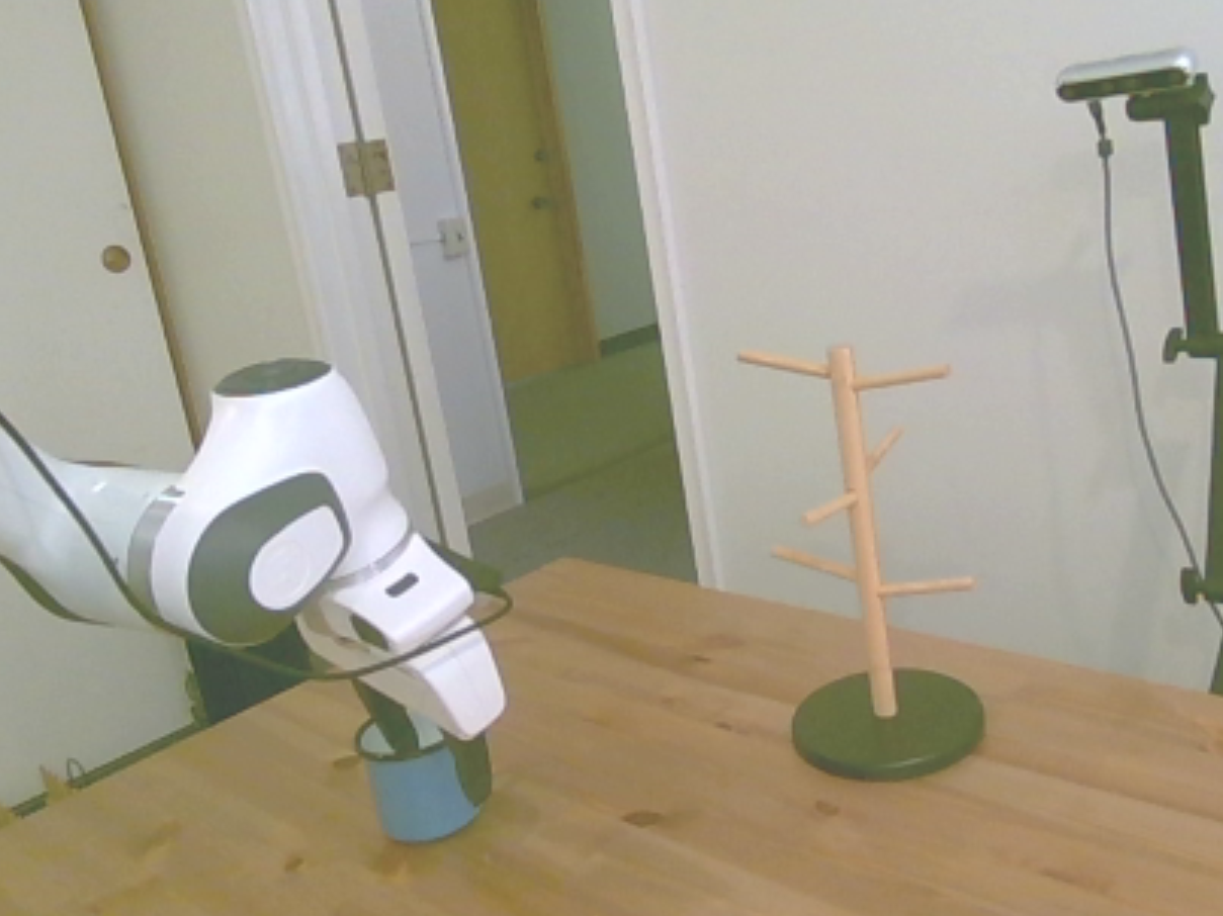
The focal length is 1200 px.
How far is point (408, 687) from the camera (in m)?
0.798
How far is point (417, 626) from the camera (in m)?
0.742
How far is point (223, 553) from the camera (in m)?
0.647
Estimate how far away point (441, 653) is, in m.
0.756
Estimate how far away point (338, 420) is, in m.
0.723
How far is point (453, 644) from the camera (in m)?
0.761
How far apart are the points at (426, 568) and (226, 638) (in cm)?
14.1
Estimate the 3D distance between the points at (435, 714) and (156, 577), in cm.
21.0
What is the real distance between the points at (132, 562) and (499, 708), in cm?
24.3
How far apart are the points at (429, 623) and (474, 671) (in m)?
0.047
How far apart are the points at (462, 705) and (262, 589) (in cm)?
15.9
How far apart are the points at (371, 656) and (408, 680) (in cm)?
4.0
